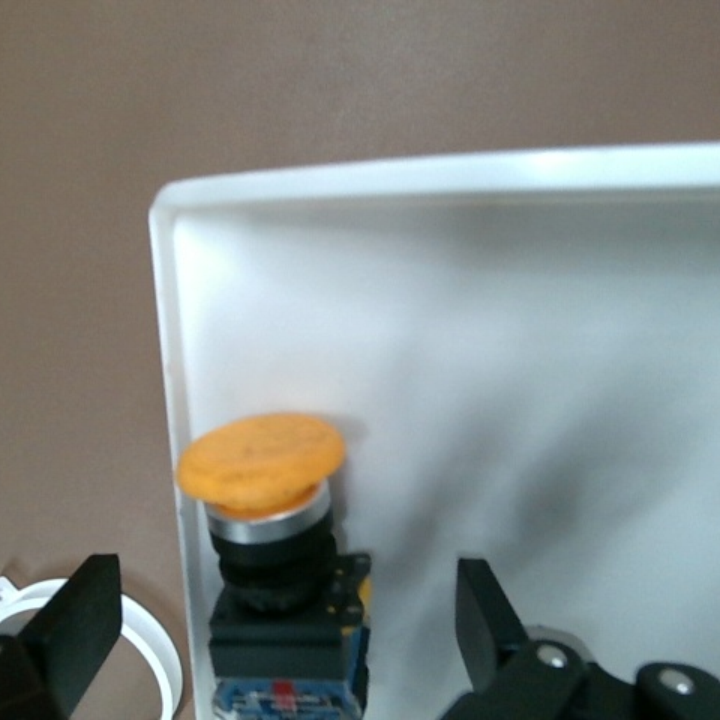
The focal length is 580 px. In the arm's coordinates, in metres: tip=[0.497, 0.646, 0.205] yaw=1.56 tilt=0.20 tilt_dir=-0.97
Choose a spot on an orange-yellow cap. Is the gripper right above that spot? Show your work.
Orange-yellow cap: pixel (257, 465)
Going straight down, the gripper lands at: (293, 573)
Error right in the picture ≈ -0.001 m
Error up in the picture ≈ 0.043 m
Picture right, in the arm's axes = (cos(yaw), sin(yaw)) = (cos(1.56), sin(1.56)) = (0.011, 1.000)
Picture up, in the arm's axes = (-sin(yaw), cos(yaw)) = (-1.000, 0.011)
Move = error right · picture right + error up · picture up = -0.001 · (0.011, 1.000) + 0.043 · (-1.000, 0.011) = (-0.043, -0.001) m
Target = tip + move = (0.497, 0.646) + (-0.043, -0.001) = (0.454, 0.645) m
Length of the move = √((-0.043)² + (-0.001)²) = 0.043 m
Lined up (within 0.02 m)? 0.043 ≥ 0.02, so no
